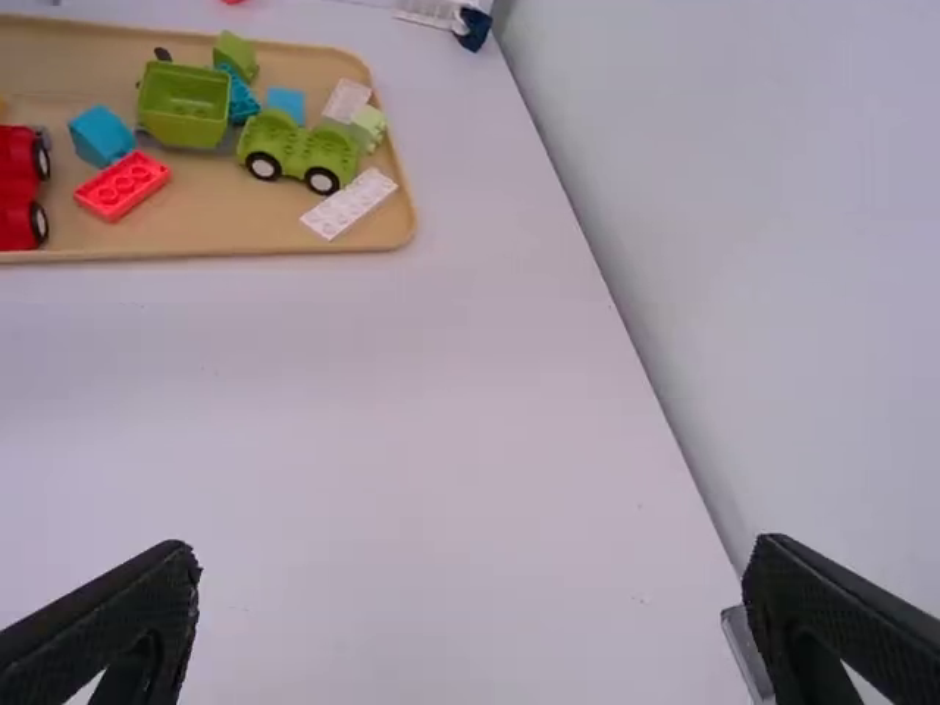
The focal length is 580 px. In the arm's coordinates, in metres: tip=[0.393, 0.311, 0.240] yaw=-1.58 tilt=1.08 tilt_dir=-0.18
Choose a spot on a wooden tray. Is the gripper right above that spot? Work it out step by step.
Wooden tray: pixel (213, 209)
Spot straight below the gripper: (326, 697)
Offset right in the image ≈ -0.136 m
Offset up in the image ≈ 0.332 m
Image right, in the arm's axes = (cos(yaw), sin(yaw)) = (cos(-1.58), sin(-1.58)) = (-0.009, -1.000)
Image up, in the arm's axes = (-sin(yaw), cos(yaw)) = (1.000, -0.009)
Move = offset right × image right + offset up × image up = -0.136 × (-0.009, -1.000) + 0.332 × (1.000, -0.009) = (0.333, 0.133) m
Target = tip + move = (0.393, 0.311) + (0.333, 0.133) = (0.726, 0.444) m
Length of the move = √(0.333² + 0.133²) = 0.359 m
Lined up (within 0.02 m)? 0.359 ≥ 0.02, so no
